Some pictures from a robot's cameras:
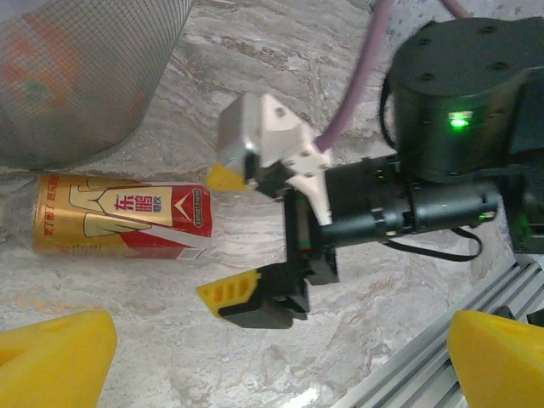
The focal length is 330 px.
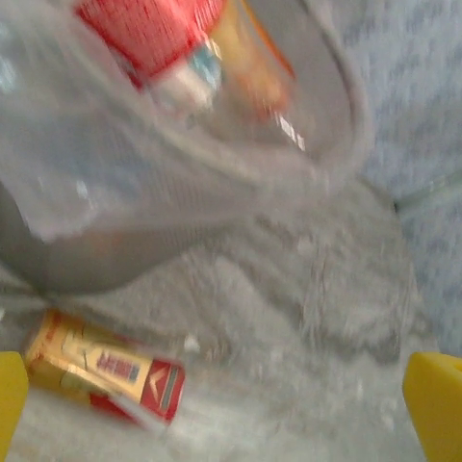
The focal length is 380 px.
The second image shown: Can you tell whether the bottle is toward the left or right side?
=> left
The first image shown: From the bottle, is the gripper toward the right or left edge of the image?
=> right
